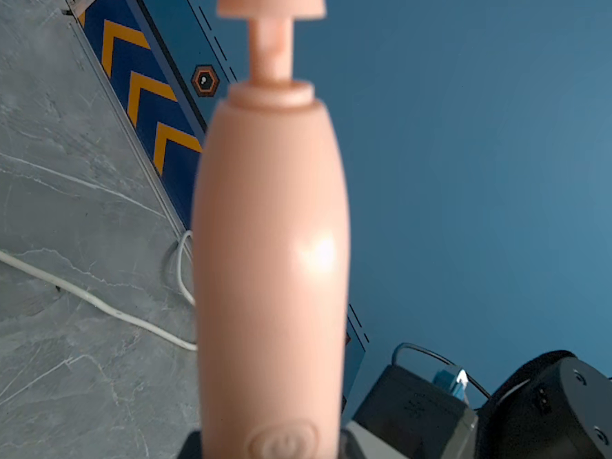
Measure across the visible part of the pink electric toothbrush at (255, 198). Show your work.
Actual size ≈ 2.0 cm
Edge pixels: (194, 198), (346, 198)
Size in the image = 346 - 194 = 152 px
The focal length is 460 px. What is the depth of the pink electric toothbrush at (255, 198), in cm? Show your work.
Depth = focal length · actual size / size in the image = 460 · 2.0 / 152 = 6.1 cm
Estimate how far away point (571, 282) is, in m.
0.543
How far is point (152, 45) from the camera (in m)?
0.677
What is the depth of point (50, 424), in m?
0.409
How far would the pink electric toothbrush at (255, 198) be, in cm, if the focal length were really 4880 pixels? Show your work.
Depth = focal length · actual size / size in the image = 4880 · 2.0 / 152 = 64.2 cm
